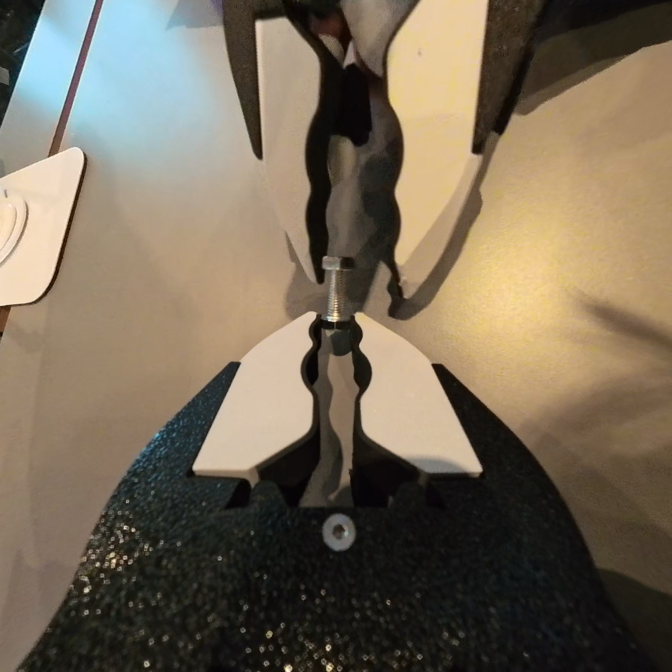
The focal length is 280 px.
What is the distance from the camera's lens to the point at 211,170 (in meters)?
0.214

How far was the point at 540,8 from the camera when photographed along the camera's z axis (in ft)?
0.223

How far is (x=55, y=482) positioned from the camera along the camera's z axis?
203 millimetres

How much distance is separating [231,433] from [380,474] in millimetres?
39

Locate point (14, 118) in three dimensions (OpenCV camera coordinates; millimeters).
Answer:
(-435, -294, 382)

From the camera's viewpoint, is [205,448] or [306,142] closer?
[205,448]

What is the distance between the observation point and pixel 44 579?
18.7cm

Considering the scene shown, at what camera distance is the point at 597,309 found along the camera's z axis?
0.367 ft

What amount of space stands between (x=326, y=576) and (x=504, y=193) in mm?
161

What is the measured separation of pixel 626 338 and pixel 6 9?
378.1cm

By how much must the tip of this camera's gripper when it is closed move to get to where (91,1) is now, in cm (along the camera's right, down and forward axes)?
(-32.2, -43.2, 22.7)

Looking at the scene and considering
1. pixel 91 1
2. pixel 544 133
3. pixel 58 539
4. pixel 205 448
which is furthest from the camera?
pixel 91 1

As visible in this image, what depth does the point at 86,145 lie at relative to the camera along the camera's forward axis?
0.294 meters

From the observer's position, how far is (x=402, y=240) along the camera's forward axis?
105 millimetres

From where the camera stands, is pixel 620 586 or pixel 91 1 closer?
pixel 620 586

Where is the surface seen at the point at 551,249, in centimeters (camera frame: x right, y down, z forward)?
(9.4, -3.8, 12.2)

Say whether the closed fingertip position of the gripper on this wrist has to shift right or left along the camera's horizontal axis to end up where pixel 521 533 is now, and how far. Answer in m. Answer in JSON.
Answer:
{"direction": "right", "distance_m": 0.035}

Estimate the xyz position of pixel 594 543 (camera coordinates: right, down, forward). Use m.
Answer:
(0.090, 0.072, 0.098)

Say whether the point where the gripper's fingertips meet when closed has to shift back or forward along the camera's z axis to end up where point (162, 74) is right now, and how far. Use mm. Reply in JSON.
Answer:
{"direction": "forward", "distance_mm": 125}

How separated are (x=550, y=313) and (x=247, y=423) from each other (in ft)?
0.410

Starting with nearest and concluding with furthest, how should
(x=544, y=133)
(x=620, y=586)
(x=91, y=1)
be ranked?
(x=620, y=586) → (x=544, y=133) → (x=91, y=1)

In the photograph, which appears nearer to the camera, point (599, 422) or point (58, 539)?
point (599, 422)

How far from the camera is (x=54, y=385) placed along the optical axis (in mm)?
228

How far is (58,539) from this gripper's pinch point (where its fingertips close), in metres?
0.242

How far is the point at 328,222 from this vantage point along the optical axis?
16.7 centimetres

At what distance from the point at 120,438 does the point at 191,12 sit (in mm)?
392

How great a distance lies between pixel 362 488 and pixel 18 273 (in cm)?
38.3
